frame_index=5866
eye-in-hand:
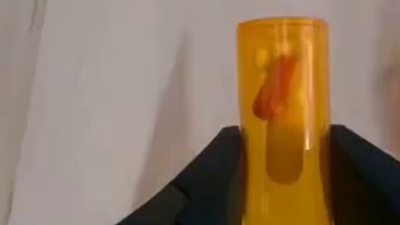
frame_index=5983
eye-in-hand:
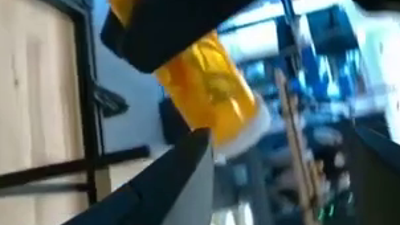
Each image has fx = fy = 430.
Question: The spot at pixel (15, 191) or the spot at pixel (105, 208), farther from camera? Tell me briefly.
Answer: That's the spot at pixel (15, 191).

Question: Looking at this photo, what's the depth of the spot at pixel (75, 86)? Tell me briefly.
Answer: Around 58.5 cm.

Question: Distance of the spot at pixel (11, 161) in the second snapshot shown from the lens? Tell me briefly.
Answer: It's 44.8 cm away.

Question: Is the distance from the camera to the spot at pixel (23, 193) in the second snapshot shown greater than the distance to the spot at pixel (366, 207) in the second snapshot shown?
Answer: Yep.

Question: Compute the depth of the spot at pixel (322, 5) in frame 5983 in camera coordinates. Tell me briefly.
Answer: 358.0 cm.

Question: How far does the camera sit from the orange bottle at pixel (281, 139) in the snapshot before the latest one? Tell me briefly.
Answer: Close to 9.4 cm.

